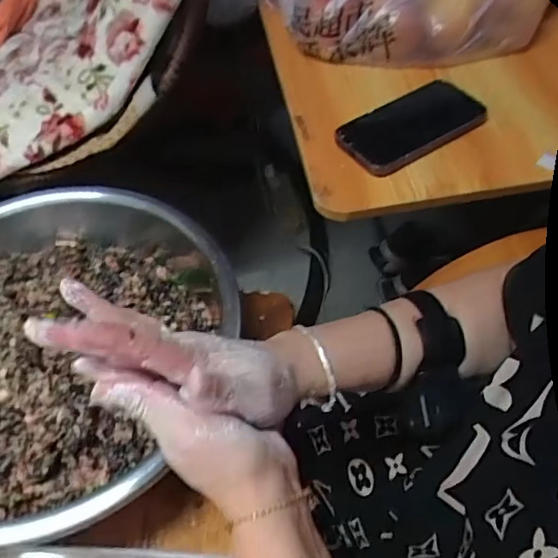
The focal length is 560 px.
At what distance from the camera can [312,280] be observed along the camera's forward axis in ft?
4.338

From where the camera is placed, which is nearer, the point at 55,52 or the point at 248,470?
the point at 248,470

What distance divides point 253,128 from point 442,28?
0.929m

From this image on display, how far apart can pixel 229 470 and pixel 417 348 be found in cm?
18.6

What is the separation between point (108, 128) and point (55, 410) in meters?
0.397

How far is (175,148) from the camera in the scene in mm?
1428

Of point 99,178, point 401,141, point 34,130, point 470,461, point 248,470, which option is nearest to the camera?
point 248,470

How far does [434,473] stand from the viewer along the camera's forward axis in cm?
45.7

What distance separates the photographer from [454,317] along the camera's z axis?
0.445m

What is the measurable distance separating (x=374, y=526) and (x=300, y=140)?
0.414 metres

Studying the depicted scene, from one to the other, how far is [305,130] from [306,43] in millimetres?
127

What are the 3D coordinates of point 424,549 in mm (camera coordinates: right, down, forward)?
(105, 195, 401)

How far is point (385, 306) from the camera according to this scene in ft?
1.484

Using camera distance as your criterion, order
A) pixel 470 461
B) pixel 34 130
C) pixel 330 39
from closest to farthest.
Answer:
pixel 470 461 < pixel 330 39 < pixel 34 130

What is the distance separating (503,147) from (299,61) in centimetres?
28.7

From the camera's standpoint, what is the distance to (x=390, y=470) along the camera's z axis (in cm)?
58.3

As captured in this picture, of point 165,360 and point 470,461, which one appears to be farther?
point 470,461

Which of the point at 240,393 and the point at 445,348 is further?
the point at 445,348

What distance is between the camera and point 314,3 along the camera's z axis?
0.629 m

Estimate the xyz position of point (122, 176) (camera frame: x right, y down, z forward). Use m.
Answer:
(-0.388, -0.254, 1.383)

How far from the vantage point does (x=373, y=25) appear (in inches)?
25.07

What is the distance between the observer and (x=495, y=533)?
12.07 inches

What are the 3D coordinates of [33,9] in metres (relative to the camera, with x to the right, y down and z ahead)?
(-0.442, -0.485, 1.003)
